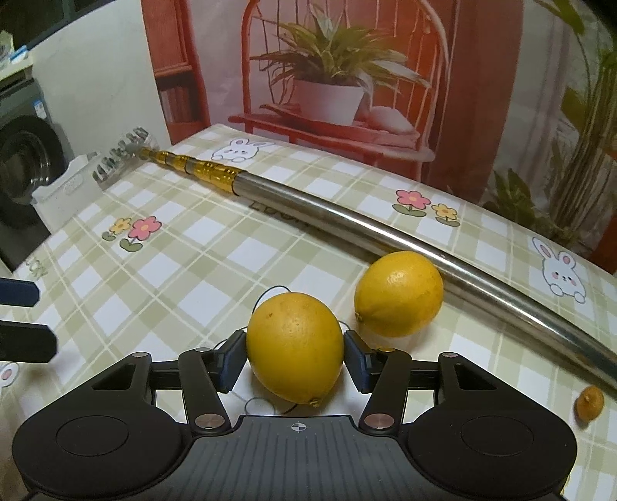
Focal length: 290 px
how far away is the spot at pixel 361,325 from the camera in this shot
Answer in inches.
8.0 inches
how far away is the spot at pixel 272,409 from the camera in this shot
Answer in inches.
6.5 inches
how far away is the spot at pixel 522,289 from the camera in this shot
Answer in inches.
8.3 inches
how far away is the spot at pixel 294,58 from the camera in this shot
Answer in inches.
17.6 inches
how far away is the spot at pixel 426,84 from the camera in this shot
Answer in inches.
14.8 inches
